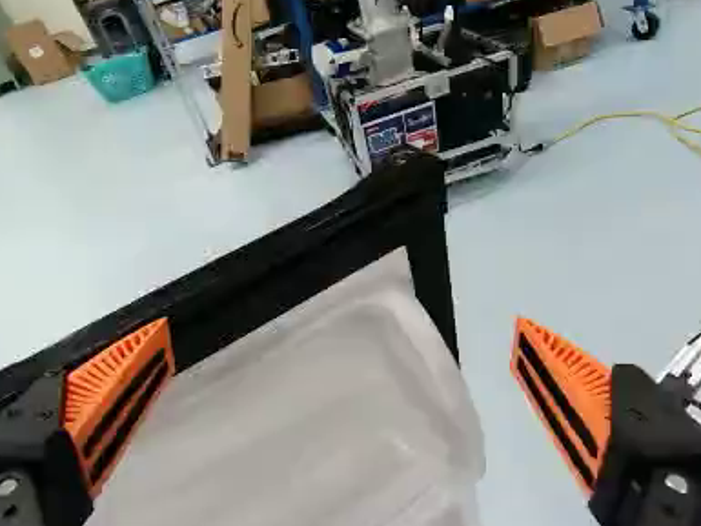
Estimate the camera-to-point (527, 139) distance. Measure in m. approximately 1.77 m
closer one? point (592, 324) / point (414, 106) point (592, 324)
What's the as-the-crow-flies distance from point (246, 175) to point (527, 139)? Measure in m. approximately 1.27 m
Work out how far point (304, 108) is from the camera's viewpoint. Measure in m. approximately 2.19 m
